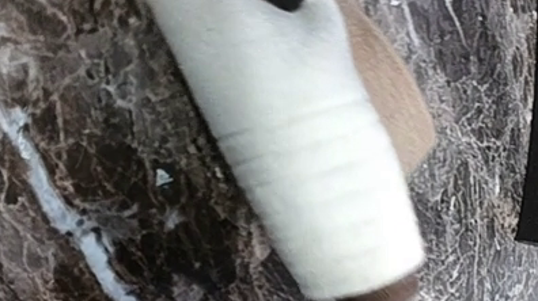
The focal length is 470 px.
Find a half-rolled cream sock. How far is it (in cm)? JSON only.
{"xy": [271, 75], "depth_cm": 9.6}
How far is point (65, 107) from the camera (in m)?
0.10
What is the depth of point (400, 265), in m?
0.09
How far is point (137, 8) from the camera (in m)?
0.11
